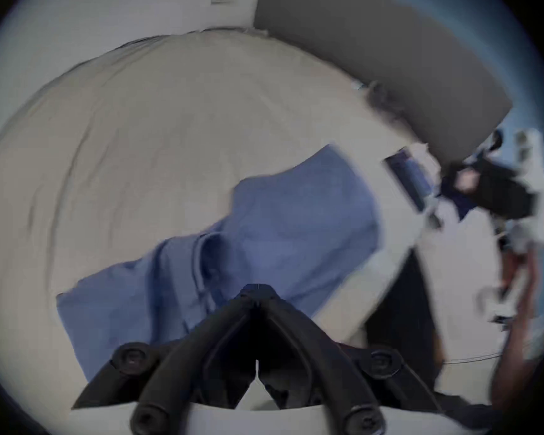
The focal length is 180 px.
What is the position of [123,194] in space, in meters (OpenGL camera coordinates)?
(-0.200, 0.029, -0.186)

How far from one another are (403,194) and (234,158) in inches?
16.25

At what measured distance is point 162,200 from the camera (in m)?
0.203

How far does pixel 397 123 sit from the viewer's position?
21.02 inches

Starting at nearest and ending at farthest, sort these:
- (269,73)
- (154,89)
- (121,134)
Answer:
(121,134), (154,89), (269,73)

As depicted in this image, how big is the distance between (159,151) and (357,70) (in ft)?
2.659

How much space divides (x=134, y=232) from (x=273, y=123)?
1.033 ft

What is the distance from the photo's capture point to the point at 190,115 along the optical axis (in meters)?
0.279

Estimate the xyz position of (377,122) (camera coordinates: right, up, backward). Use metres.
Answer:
(0.386, 0.337, -0.518)

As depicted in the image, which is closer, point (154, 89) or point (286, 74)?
point (154, 89)

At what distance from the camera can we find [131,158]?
209 millimetres

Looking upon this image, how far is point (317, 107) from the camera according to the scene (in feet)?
1.400

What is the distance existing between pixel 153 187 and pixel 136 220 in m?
0.052

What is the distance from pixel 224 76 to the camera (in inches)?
14.84

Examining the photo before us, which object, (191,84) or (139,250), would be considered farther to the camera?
(191,84)

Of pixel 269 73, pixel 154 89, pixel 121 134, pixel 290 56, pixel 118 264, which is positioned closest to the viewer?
pixel 118 264

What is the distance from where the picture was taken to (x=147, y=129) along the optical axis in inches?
9.41

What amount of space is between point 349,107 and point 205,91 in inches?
18.05

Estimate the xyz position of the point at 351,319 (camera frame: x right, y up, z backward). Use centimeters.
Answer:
(11.2, -14.3, -21.0)

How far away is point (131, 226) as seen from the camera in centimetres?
17.6

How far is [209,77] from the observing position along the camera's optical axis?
0.360 m

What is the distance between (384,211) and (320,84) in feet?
1.696

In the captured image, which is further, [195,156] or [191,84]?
[191,84]
